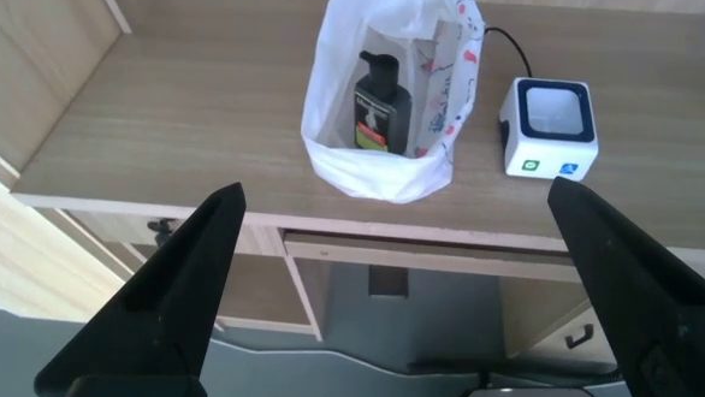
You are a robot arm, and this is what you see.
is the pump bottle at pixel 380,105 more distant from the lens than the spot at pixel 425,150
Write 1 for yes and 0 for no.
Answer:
0
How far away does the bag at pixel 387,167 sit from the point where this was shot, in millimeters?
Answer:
Approximately 390 mm
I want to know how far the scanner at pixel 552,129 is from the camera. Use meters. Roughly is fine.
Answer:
Approximately 0.45 m
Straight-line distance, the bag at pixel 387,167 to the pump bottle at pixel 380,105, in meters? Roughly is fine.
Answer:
Approximately 0.07 m
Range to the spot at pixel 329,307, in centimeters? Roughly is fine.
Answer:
Approximately 109 cm
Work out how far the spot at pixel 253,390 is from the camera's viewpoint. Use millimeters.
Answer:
Approximately 974 mm
